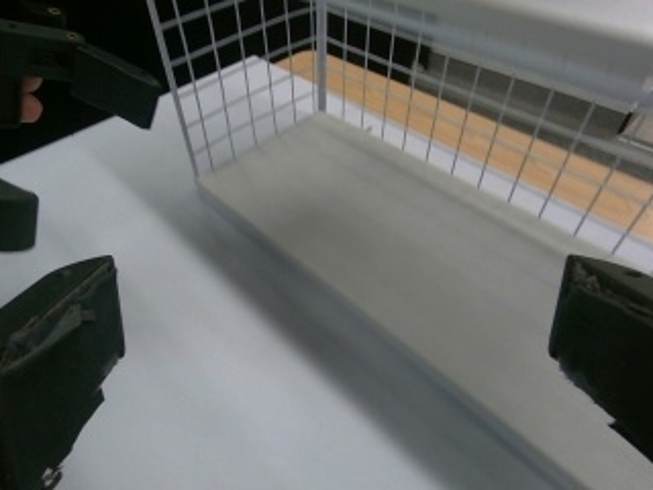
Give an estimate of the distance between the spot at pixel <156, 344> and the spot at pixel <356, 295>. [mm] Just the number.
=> 134
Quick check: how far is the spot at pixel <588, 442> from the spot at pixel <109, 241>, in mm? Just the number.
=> 342
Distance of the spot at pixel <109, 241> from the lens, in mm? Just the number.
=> 346
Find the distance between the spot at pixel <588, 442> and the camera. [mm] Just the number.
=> 229
